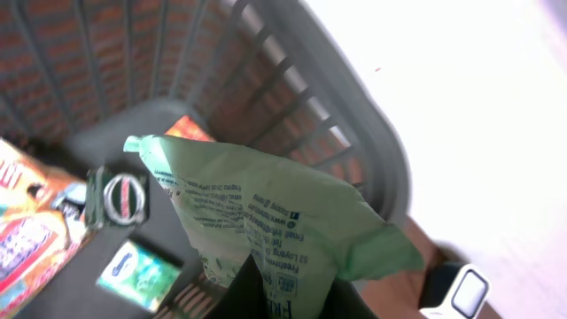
Distance from camera: which is greater, the point at <310, 237> or the point at <125, 128>? the point at <125, 128>
What is the depth value of the point at <104, 179> (centimetres)? 31.7 cm
What is the direct line distance between the point at <330, 24> and the point at <142, 286> (centimetres)? 44.6 cm
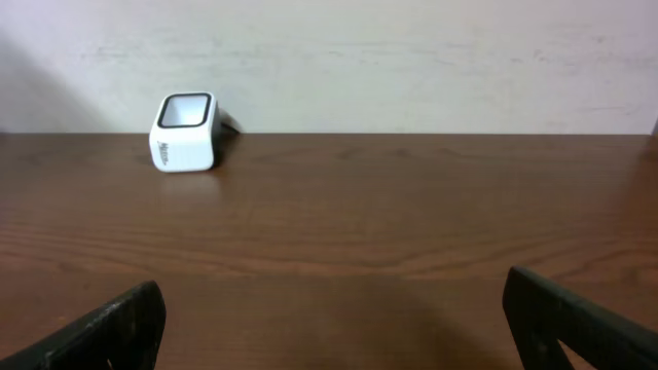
Distance from camera: which is greater, the point at <122, 216> or the point at <192, 26>? the point at <192, 26>
What is the depth value of the point at <414, 217> (centimetres)? 39.2 cm
What is the direct line distance between the point at <414, 217> and the point at <122, 216> (centimetres)? 35.3 cm
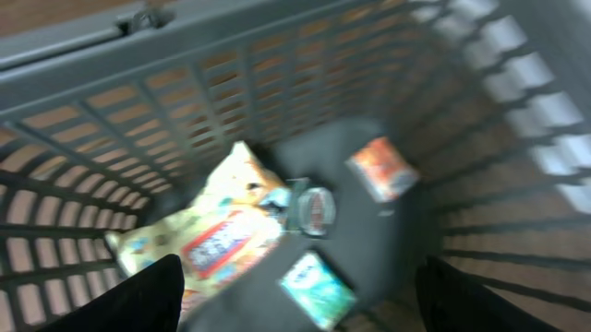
Distance from camera: which is greater, the point at <391, 254> or the point at <502, 251>? the point at <391, 254>
What is the depth value of the point at <495, 129> (centimetres)? 27.3 cm
What is the direct line distance between the point at <524, 46> and the point at <173, 279> (centimetres)? 28.0 cm
